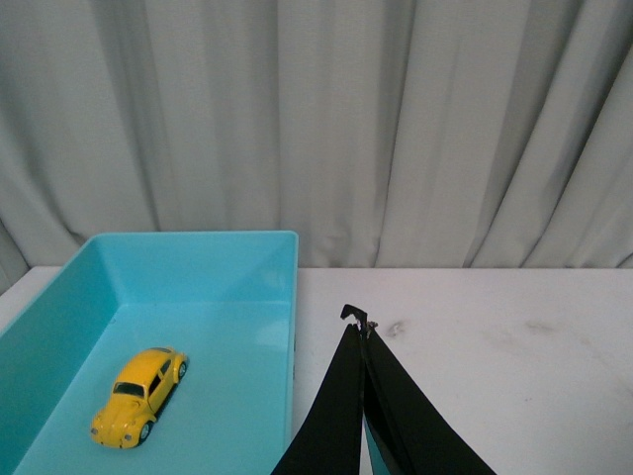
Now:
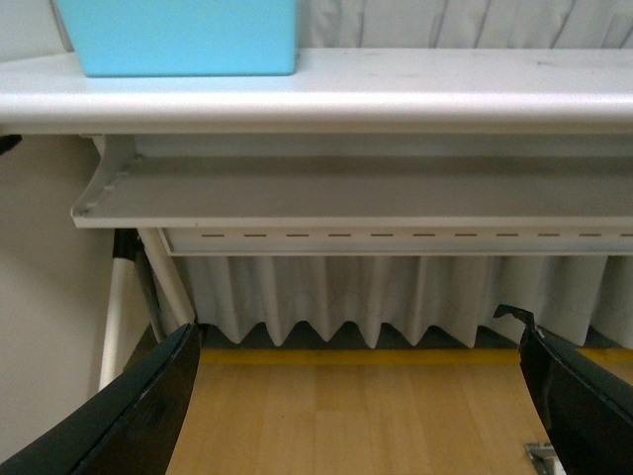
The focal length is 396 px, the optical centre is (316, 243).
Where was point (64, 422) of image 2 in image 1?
on the gripper
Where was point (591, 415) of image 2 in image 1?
on the gripper
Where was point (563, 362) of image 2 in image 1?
on the gripper
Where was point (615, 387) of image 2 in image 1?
on the gripper
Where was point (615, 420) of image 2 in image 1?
on the gripper
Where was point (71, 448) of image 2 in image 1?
on the gripper
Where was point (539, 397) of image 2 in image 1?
on the gripper
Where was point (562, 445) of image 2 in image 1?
on the gripper
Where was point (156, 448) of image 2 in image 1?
on the gripper
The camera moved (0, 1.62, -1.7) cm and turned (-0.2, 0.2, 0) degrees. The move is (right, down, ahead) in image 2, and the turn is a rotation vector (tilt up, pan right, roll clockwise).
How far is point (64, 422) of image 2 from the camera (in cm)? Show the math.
Same point in image 1: it moves with the camera, so can't triangulate
Depth ≈ 6.7 cm
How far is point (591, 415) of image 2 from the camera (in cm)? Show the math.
Same point in image 1: it moves with the camera, so can't triangulate
Depth ≈ 7.5 cm
